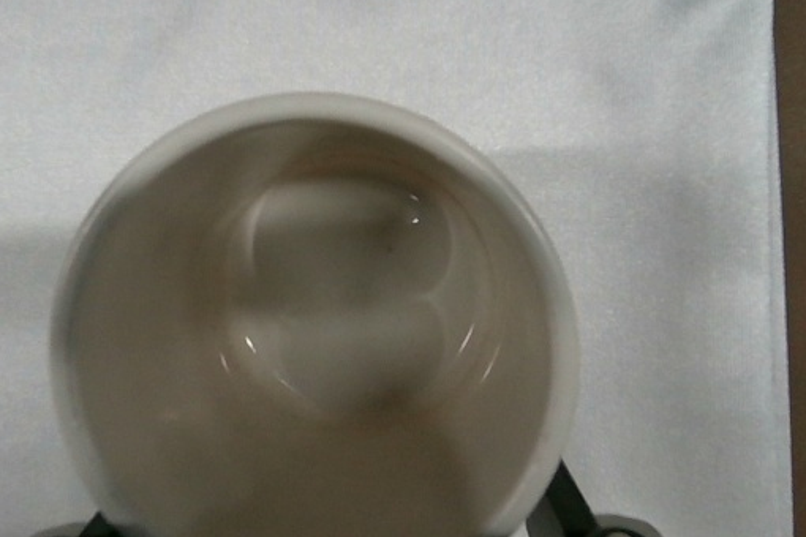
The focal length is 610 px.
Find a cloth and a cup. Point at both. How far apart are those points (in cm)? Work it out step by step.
Cloth: at (569, 8), depth: about 17.9 cm
Cup: at (316, 343), depth: about 18.1 cm
Offset across the image: about 12.4 cm
Depth offset = 18.1 - 17.9 = 0.2 cm
Straight-line distance = sqrt(offset across the image^2 + depth offset^2) = sqrt(12.4^2 + 0.2^2) = 12.4 cm
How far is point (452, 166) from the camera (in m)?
0.17
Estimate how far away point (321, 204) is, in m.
0.18
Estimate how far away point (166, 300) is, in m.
0.15
